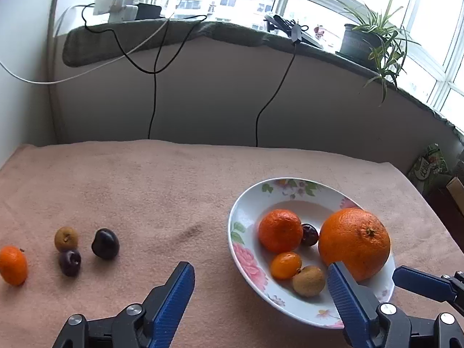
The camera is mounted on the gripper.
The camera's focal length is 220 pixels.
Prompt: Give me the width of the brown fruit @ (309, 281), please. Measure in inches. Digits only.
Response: 1.1

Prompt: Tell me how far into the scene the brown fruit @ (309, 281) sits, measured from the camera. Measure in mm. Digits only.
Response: 172

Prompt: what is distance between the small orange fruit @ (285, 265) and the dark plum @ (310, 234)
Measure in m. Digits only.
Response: 0.050

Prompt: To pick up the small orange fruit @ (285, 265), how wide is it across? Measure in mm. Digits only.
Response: 28

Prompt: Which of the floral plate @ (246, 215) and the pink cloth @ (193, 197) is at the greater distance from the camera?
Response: pink cloth

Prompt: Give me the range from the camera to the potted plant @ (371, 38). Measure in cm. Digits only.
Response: 38.1

